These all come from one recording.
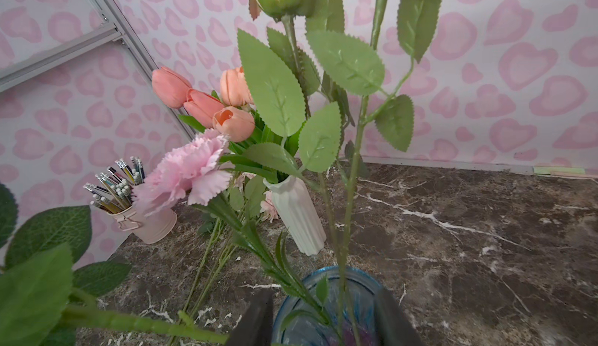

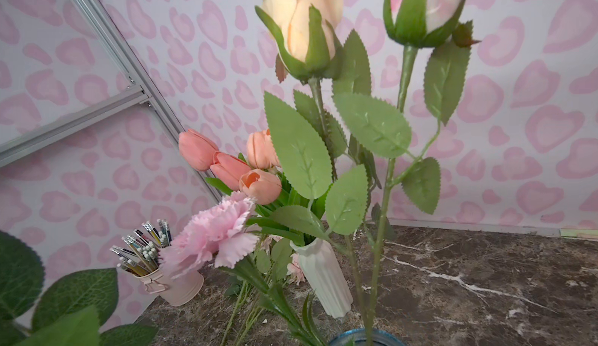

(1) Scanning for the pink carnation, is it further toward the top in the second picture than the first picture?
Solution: no
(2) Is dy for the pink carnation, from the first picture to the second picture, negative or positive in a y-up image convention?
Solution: negative
